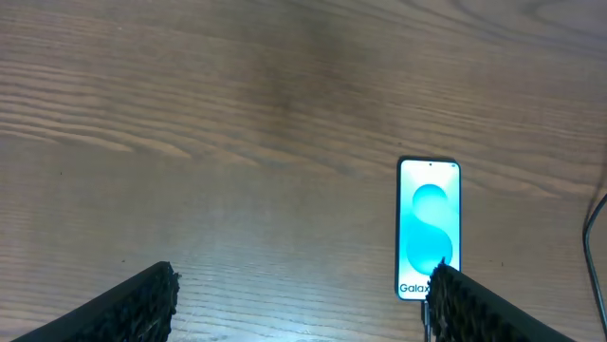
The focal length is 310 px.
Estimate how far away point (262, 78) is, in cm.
35.0
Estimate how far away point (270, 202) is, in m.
0.337
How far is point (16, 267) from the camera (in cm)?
29.9
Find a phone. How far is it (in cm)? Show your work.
Pixel: (429, 198)
Endpoints: (396, 228), (460, 228)
Size in the image = 460 - 396 = 64 px
Actual size ~ 7.4 cm
Depth = focal length * actual size / size in the image = 310 * 7.4 / 64 = 35.8 cm
